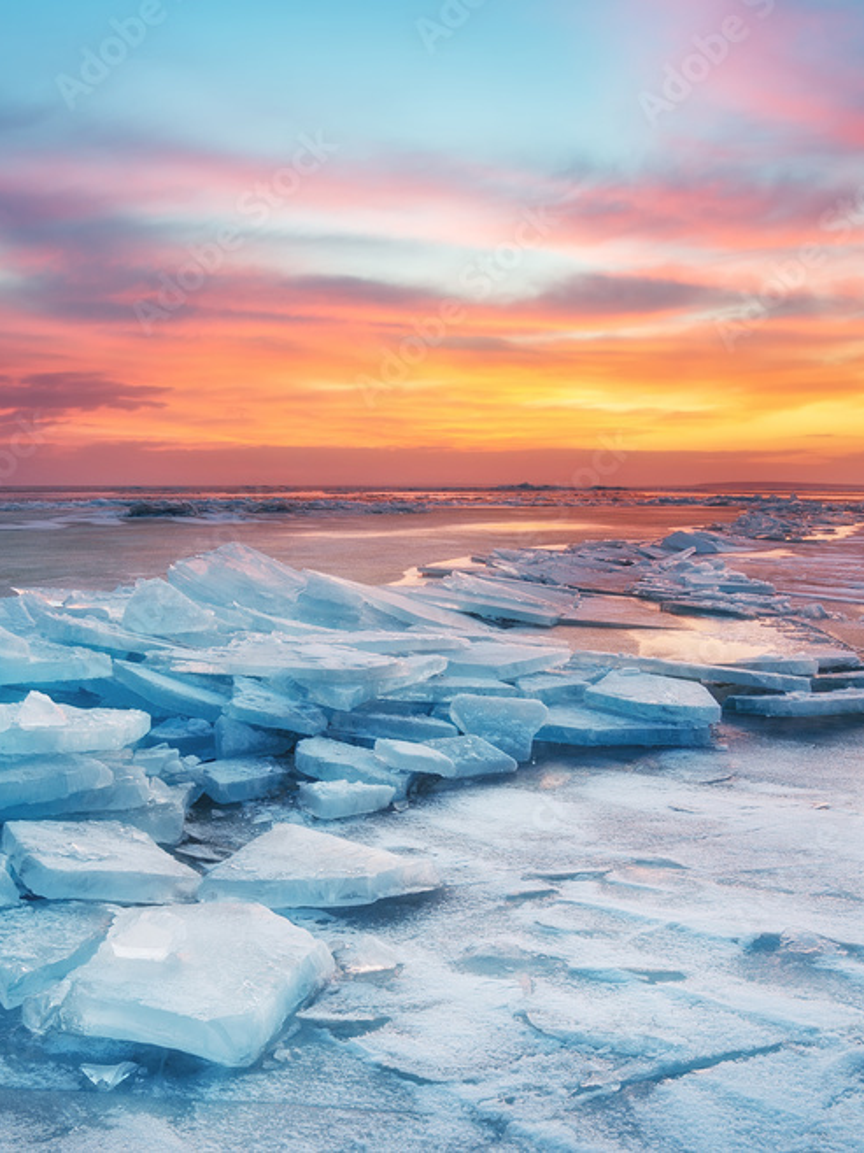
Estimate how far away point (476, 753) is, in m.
3.287
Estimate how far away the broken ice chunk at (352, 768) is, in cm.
315.0
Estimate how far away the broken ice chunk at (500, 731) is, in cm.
353.1
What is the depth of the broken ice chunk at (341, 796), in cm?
287.9
